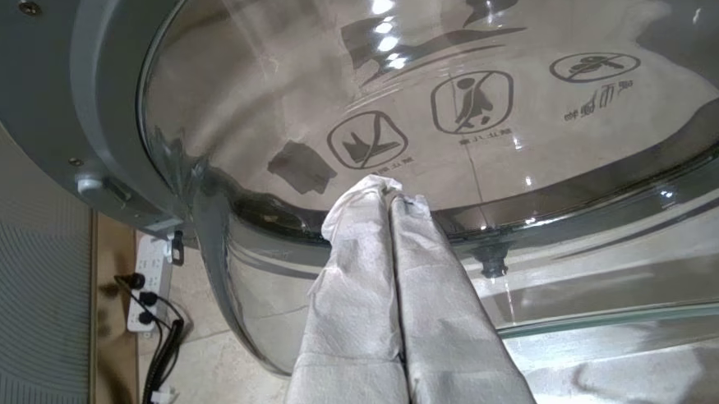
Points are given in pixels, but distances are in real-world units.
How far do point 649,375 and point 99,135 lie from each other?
0.740 m

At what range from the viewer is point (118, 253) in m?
1.280

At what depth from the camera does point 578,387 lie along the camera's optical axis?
760 millimetres

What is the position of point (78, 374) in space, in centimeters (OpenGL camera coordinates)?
(-63.3, -38.7, -114.2)

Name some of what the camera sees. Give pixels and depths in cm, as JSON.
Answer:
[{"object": "swung-open door", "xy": [58, 83], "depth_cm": 25.3}]

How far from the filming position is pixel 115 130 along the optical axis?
0.283 meters

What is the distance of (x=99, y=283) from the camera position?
4.090 feet

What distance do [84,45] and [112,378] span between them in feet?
3.827

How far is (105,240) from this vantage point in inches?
50.51

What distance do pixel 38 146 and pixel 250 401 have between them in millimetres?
803

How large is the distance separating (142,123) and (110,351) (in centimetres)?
111.0

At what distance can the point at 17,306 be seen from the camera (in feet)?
3.555

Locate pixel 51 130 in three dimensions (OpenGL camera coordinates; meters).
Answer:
(-0.171, 0.039, -0.290)

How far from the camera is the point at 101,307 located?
4.042 feet

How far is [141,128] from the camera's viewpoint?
0.284 m
